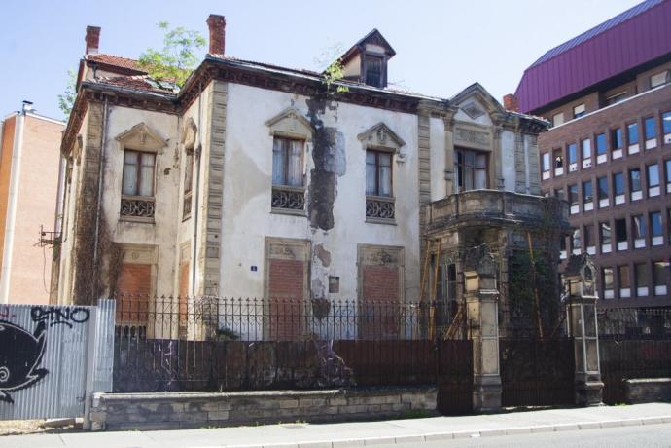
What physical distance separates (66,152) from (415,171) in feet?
46.0

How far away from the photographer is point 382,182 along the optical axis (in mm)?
22766

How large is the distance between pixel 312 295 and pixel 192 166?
18.6 feet

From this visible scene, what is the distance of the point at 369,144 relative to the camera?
22422 millimetres

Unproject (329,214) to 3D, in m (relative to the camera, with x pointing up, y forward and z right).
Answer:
(0.29, 21.28, -0.20)

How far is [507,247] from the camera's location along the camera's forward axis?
20.7 m

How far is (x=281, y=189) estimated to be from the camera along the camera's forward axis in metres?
20.8

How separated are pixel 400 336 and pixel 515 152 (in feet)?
28.3

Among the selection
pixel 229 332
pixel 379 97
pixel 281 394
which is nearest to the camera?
pixel 281 394

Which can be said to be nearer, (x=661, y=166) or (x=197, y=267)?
(x=197, y=267)

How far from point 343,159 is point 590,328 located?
9.25 m

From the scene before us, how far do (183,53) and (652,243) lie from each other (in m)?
31.9

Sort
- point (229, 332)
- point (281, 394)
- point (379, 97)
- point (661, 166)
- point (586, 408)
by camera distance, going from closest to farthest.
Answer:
point (281, 394) → point (586, 408) → point (229, 332) → point (379, 97) → point (661, 166)

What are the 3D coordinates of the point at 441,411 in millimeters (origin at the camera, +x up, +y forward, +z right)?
(-4026, 14766, 2290)

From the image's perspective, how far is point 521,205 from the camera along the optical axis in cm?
2130

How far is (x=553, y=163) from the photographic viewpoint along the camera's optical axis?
52.1 meters

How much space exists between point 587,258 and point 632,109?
108 ft

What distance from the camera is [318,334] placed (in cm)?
2023

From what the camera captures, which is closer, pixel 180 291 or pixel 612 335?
pixel 612 335

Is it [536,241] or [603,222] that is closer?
[536,241]

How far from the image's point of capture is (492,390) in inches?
585

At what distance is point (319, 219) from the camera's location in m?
21.1

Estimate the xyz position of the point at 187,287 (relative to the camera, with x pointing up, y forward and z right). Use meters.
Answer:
(-1.92, 20.69, -4.47)
